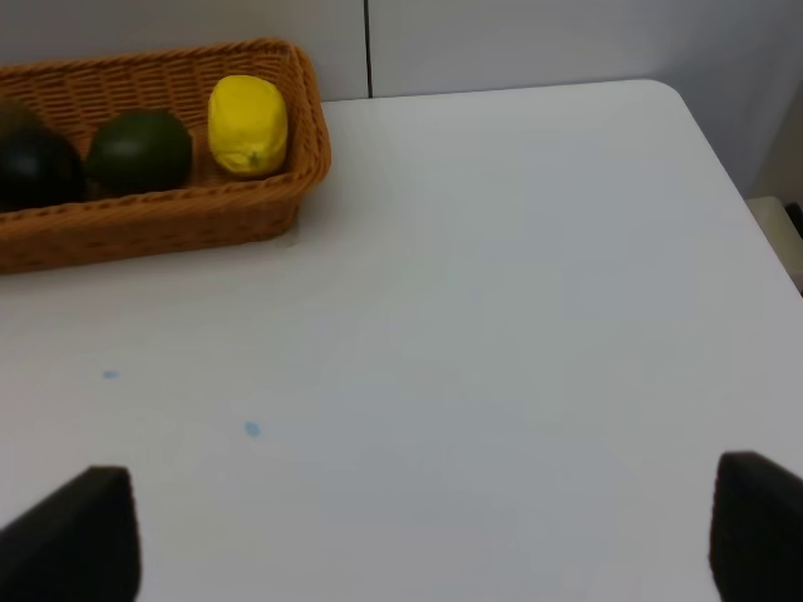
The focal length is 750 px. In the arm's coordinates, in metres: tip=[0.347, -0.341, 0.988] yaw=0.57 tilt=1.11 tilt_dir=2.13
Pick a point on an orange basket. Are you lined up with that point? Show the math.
Orange basket: pixel (151, 220)
Going straight down, the gripper lands: below the image
Error right in the image ≈ -0.160 m
Error up in the image ≈ 0.307 m
Image right, in the arm's axes = (cos(yaw), sin(yaw)) = (cos(0.57), sin(0.57)) = (0.842, 0.540)
Image up, in the arm's axes = (-sin(yaw), cos(yaw)) = (-0.540, 0.842)
Move = error right * image right + error up * image up = -0.160 * (0.842, 0.540) + 0.307 * (-0.540, 0.842) = (-0.300, 0.172) m
Target = tip + move = (0.347, -0.341) + (-0.300, 0.172) = (0.047, -0.169) m
Length of the move = sqrt((-0.300)^2 + 0.172^2) = 0.346 m
Lined up (within 0.02 m)? 0.346 >= 0.02, so no
